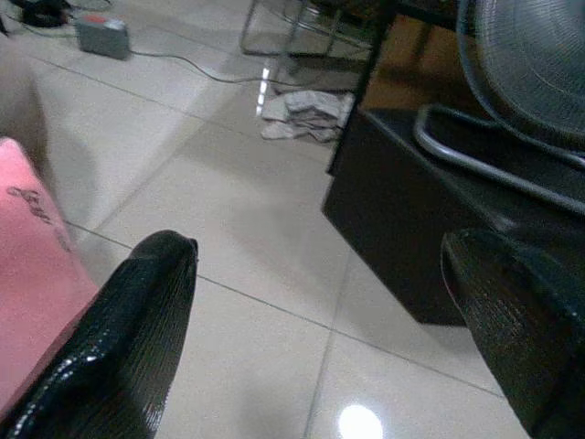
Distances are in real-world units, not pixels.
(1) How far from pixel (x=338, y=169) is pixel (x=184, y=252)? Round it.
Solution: about 81 centimeters
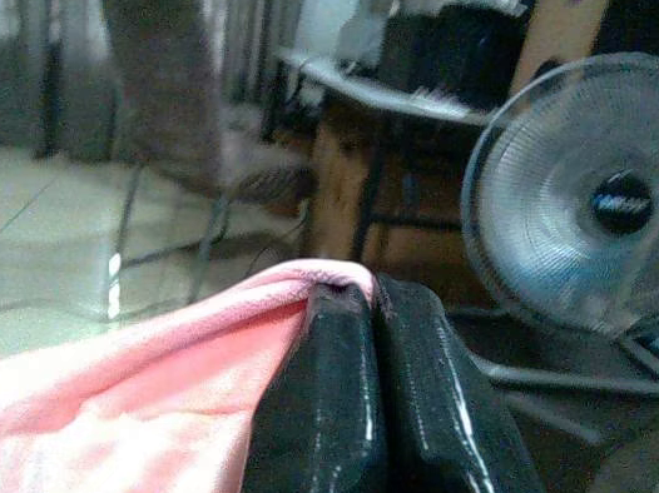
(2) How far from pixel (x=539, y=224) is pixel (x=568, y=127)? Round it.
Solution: about 16 centimeters
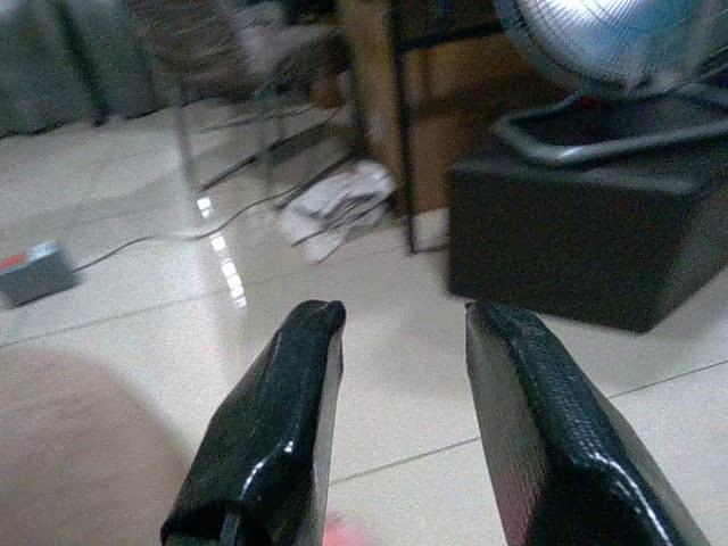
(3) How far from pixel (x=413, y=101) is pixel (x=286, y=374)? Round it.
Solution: about 106 centimeters
